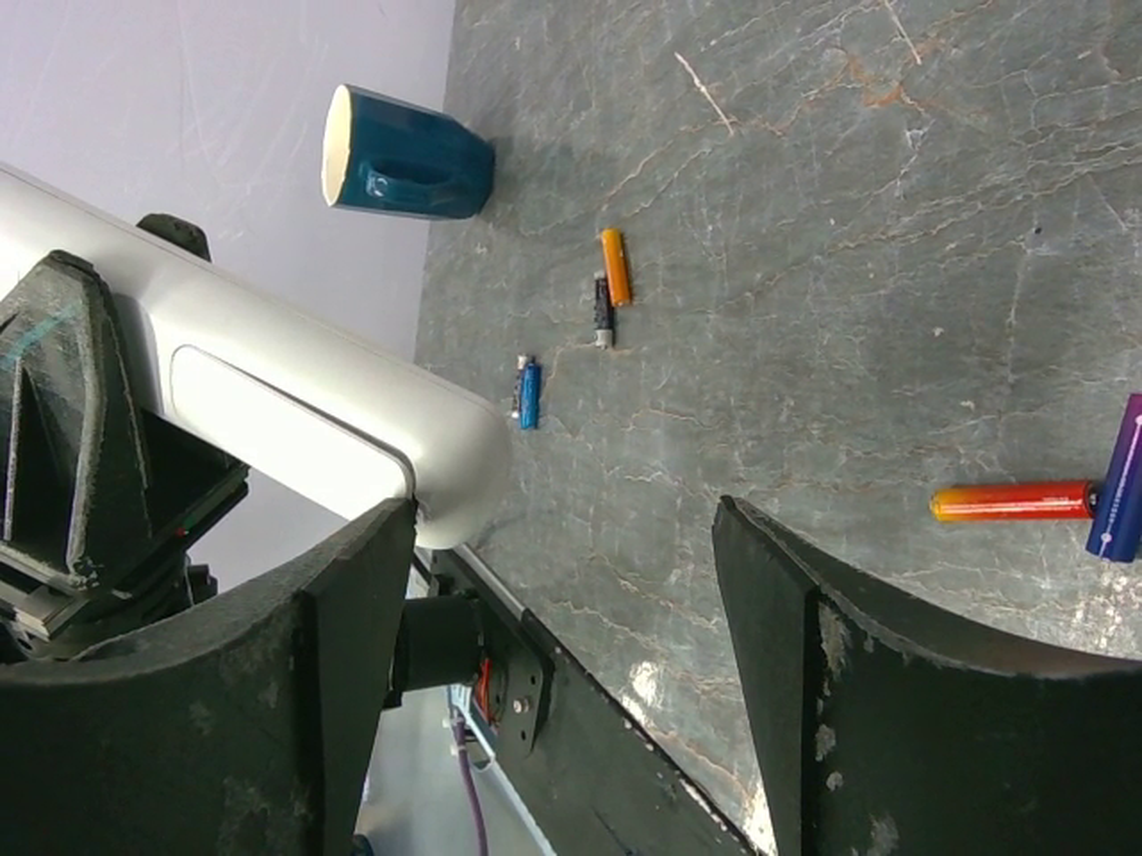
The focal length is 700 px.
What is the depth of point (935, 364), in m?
0.23
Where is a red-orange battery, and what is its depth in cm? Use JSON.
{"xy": [1041, 500], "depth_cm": 19.0}
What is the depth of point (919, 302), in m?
0.23
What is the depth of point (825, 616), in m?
0.09
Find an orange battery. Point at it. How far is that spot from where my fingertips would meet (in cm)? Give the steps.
Where the fingertips would meet: at (557, 514), depth ≈ 14.9 cm
Orange battery: at (612, 239), depth ≈ 37.7 cm
Forward = object depth − fingertip depth = 37.7 − 14.9 = 22.8 cm
Right of the fingertips ≈ 2.7 cm
Down from the fingertips ≈ -12.0 cm
Total distance = √(forward² + right² + down²) = √(22.8² + 2.7² + (-12.0)²) = 25.9 cm
